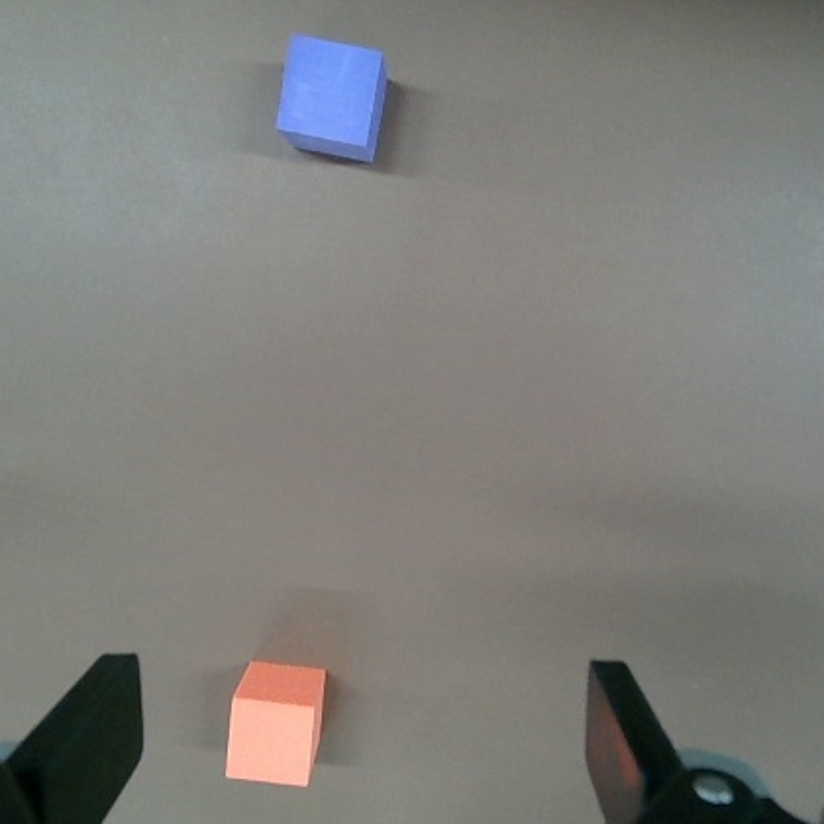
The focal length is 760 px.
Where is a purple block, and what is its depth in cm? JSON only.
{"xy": [328, 97], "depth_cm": 48.8}
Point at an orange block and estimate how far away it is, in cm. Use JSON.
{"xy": [279, 721], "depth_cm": 54.8}
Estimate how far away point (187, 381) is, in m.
0.571
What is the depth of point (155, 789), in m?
0.617
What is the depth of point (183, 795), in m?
0.618
